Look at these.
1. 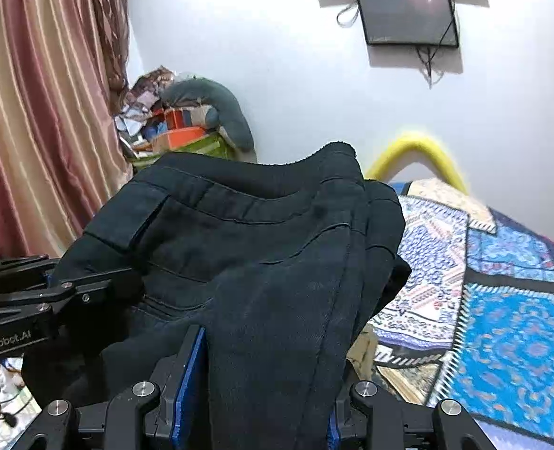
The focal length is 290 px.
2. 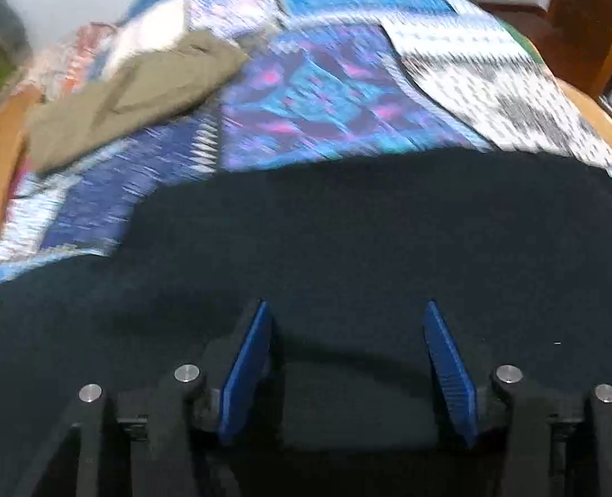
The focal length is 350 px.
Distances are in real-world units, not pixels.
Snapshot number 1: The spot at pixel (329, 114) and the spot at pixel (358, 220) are 1351 mm apart.
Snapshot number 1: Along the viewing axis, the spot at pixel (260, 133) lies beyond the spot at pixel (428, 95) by 532 mm.
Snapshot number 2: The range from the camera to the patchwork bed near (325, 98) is 308 mm.
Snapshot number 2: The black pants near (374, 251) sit 160 mm from the camera.
